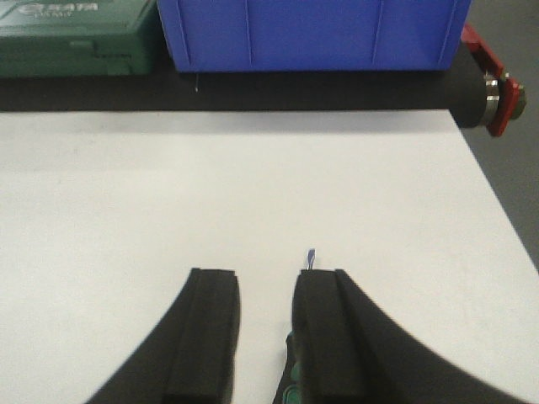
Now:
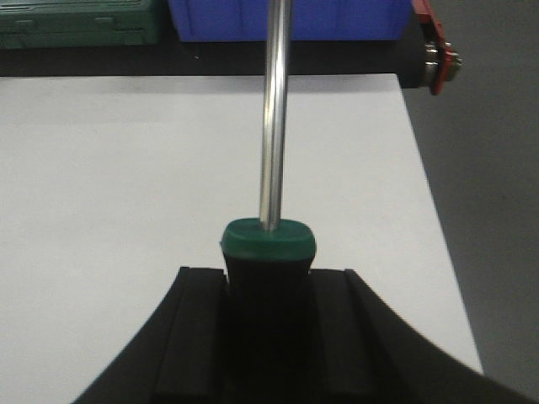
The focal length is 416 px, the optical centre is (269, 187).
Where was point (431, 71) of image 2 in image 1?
[492, 107]
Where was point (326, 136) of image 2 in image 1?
[369, 191]
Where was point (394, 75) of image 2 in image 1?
[446, 111]
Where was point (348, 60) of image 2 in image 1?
[386, 93]
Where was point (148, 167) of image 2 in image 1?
[126, 234]
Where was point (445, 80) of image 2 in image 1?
[510, 118]
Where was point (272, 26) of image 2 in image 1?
moved
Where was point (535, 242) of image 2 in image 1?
out of view
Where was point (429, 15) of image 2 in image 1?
[477, 43]
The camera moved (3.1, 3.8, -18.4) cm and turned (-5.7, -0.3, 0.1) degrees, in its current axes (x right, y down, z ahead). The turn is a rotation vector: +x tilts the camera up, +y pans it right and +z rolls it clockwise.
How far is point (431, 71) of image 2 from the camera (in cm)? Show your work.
Same point in image 1: (492, 107)
Lens distortion: small
With the camera's turn undone = (492, 107) rotated by (5.7, 0.3, -0.1) degrees = (500, 62)
Parallax in x = 500 - 431 = 69 px
Pixels from centre = 500 - 269 = 231 px
Depth = (focal length * move right - pixels from centre * move ahead) / parallax = (416 * 3.1 - 231 * (-18.4)) / 69 = (1289.6 - (-4250.4)) / 69 = 5540 / 69 = 80.3 cm
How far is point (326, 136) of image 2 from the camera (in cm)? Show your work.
Same point in image 1: (369, 191)
Lens distortion: small
With the camera's turn undone = (369, 191) rotated by (5.7, 0.3, -0.1) degrees = (372, 149)
Parallax in x = 372 - 326 = 46 px
Pixels from centre = 372 - 269 = 103 px
Depth = (focal length * move right - pixels from centre * move ahead) / parallax = (416 * 3.1 - 103 * (-18.4)) / 46 = (1289.6 - (-1895.2)) / 46 = 3184.8 / 46 = 69.2 cm
